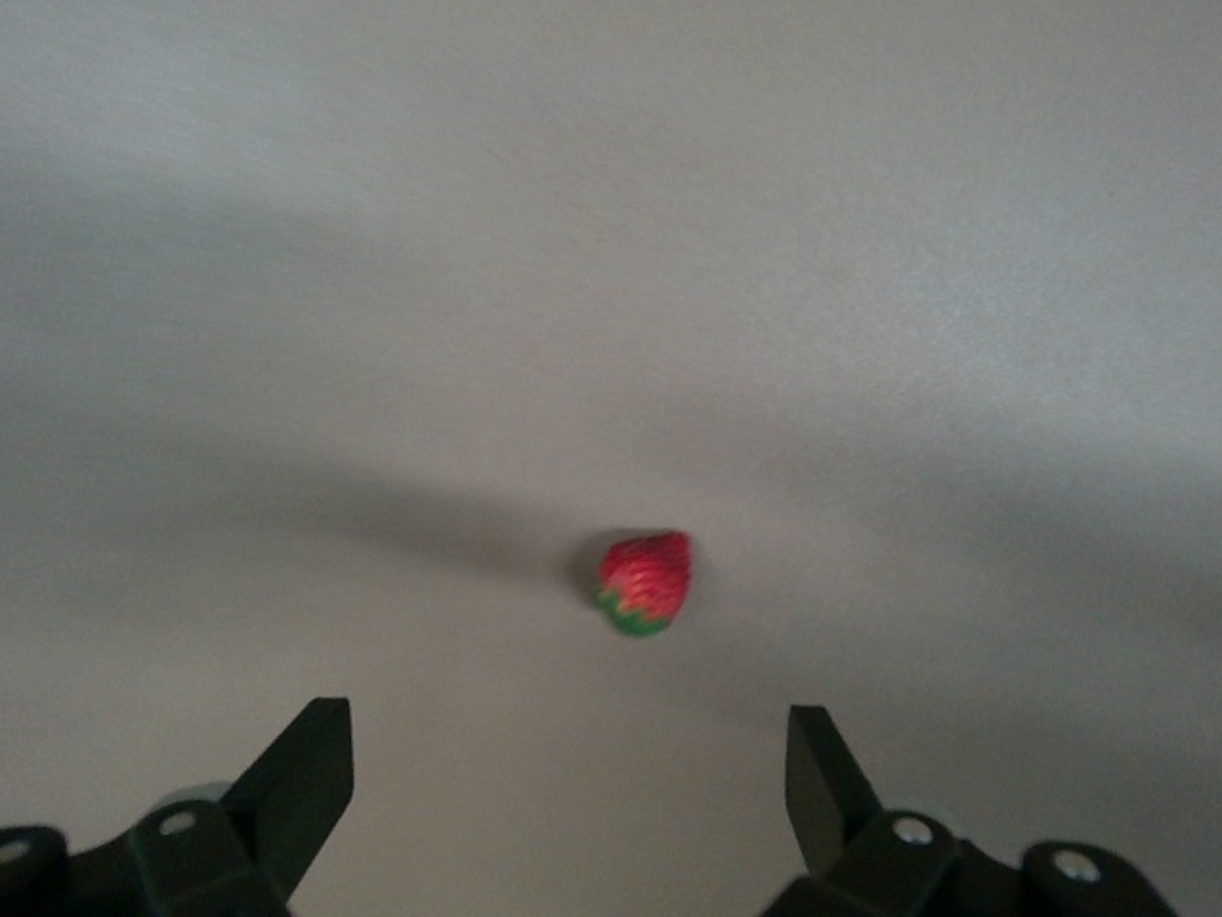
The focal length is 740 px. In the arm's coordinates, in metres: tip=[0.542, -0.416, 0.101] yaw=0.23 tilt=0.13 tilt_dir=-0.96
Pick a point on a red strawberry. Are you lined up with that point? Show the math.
Red strawberry: at (642, 572)
Where the gripper would land: (573, 587)
Offset right in the image ≈ 0.023 m
Offset up in the image ≈ 0.010 m
Image right, in the arm's axes = (cos(yaw), sin(yaw)) = (cos(0.23), sin(0.23)) = (0.974, 0.228)
Image up, in the arm's axes = (-sin(yaw), cos(yaw)) = (-0.228, 0.974)
Move = offset right * image right + offset up * image up = 0.023 * (0.974, 0.228) + 0.010 * (-0.228, 0.974) = (0.020, 0.015) m
Goal = tip + move = (0.542, -0.416) + (0.020, 0.015) = (0.562, -0.401) m
Length of the move = sqrt(0.020^2 + 0.015^2) = 0.025 m
Lined up (within 0.02 m)? 0.025 >= 0.02, so no
